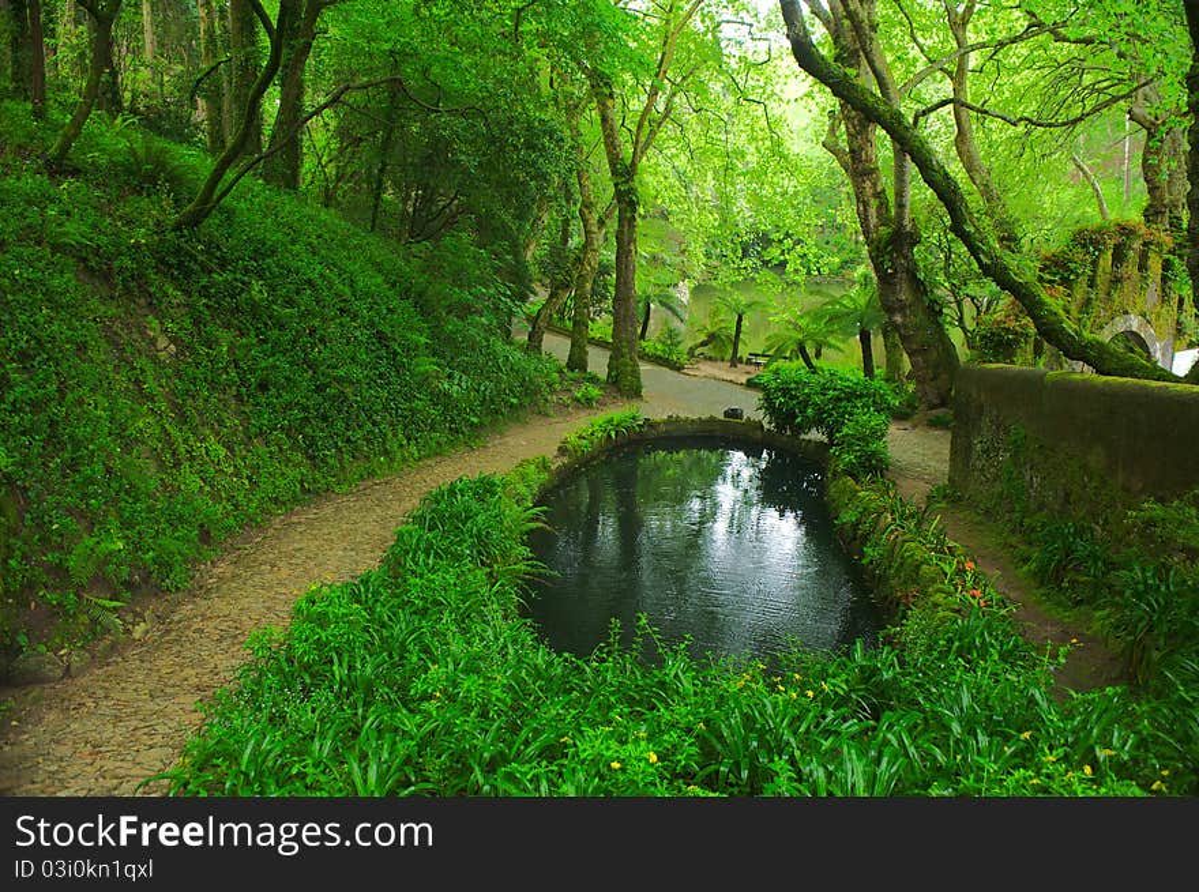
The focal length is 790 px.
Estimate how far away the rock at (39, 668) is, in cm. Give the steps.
Edges: (1, 675), (68, 669)
Physical span ≈ 35.5 cm
Span in the image = sqrt((68 - 1)^2 + (675 - 669)^2) = 67 px
Depth = focal length * physical span / span in the image = 790 * 35.5 / 67 = 418.6 cm
